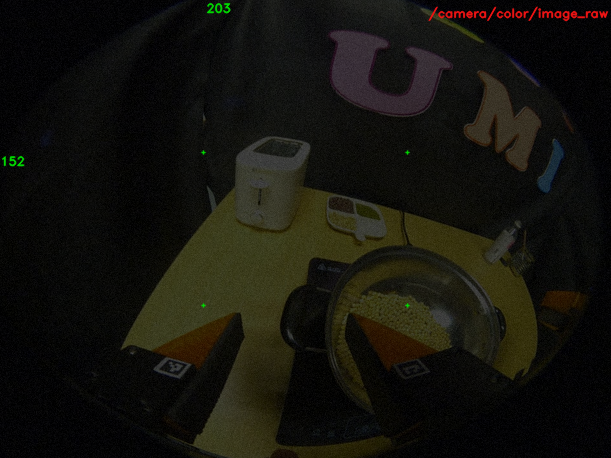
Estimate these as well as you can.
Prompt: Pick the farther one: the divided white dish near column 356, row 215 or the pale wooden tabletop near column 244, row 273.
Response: the divided white dish

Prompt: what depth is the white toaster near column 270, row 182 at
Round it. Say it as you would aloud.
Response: thirty-three centimetres

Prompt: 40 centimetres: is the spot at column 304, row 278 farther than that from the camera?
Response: no

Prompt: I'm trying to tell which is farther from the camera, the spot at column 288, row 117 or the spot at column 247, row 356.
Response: the spot at column 288, row 117

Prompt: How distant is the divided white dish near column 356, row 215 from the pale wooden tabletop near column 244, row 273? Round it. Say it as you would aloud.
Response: thirty centimetres

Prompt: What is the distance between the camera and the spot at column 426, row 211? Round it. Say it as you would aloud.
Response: fifty-eight centimetres

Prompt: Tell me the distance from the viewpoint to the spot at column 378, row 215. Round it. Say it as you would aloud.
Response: fifty centimetres

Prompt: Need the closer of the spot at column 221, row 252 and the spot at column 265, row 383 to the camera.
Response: the spot at column 265, row 383

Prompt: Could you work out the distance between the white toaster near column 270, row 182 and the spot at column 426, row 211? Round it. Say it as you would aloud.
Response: fifty-one centimetres

